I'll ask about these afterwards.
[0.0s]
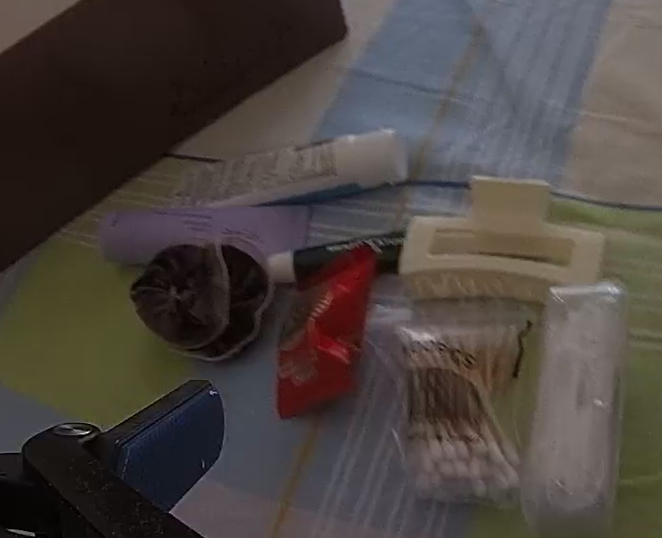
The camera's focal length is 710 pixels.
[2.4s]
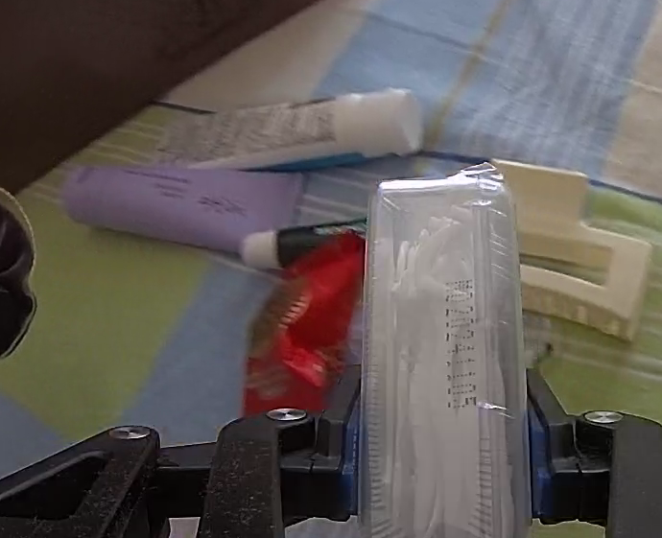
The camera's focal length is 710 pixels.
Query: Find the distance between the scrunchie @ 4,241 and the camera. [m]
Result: 0.235 m.
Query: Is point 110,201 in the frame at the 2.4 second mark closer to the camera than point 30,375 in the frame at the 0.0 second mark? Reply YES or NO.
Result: YES.
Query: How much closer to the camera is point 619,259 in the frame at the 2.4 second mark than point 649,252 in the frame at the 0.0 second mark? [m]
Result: 0.077 m.
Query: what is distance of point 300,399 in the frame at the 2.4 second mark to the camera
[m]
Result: 0.234 m.
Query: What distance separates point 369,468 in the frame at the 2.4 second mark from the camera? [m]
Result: 0.111 m.
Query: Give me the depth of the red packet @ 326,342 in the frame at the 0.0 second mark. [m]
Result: 0.290 m.
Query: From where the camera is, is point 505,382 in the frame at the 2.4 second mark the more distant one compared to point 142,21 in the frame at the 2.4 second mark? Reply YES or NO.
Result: NO.
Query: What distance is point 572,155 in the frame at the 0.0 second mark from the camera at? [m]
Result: 0.348 m.
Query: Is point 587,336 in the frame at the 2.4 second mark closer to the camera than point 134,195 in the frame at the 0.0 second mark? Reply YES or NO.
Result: YES.
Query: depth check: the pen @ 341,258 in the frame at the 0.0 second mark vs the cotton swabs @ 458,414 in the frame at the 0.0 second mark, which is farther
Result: The pen.
